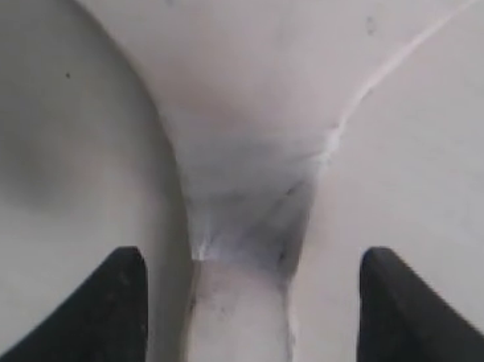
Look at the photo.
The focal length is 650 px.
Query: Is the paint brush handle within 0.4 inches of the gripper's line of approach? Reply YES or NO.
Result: NO
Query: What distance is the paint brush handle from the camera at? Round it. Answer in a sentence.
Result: The camera is 5 inches from the paint brush handle.
